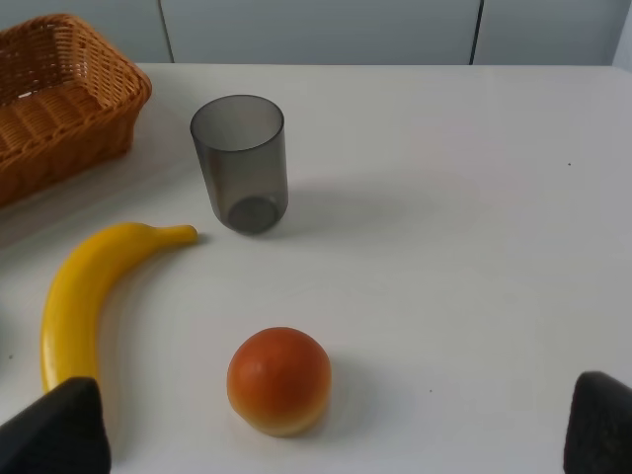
Prompt: Could you tell me whether the orange-red peach-like fruit would fit into a gap 10 cm wide?
Response: yes

Prompt: Could you tell me whether the grey translucent cup would fit into a gap 5 cm wide?
Response: no

Prompt: What's your best estimate of how long the grey translucent cup is? Reply in plain English.
Response: Roughly 11.1 cm.

Prompt: What is the direct line distance between the yellow banana at x=83, y=286 and the orange-red peach-like fruit at x=278, y=380? Reply in plain English.
Response: 15.9 cm

Prompt: Which is closer to the camera if you compare the grey translucent cup and the orange-red peach-like fruit? Reply in plain English.
Response: Going with the orange-red peach-like fruit.

